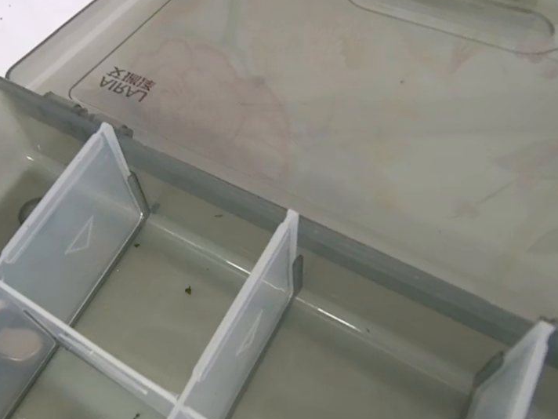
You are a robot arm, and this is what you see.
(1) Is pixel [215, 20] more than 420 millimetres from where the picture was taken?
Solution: no
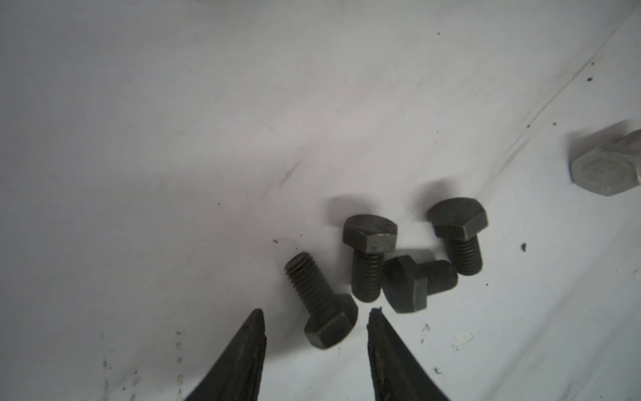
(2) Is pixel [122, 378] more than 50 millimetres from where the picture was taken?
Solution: yes
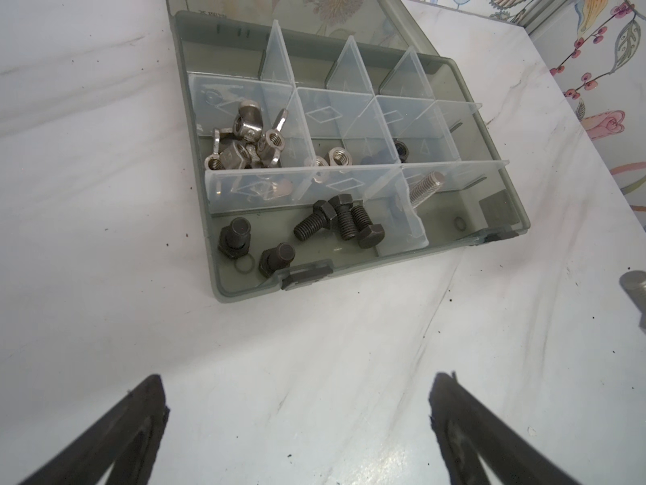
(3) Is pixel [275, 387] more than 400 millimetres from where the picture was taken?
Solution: no
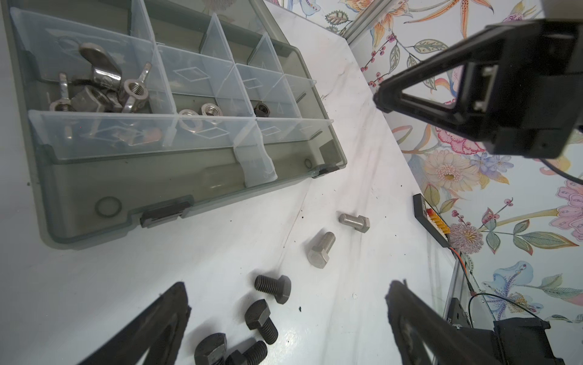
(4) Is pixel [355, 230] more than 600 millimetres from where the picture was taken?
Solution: no
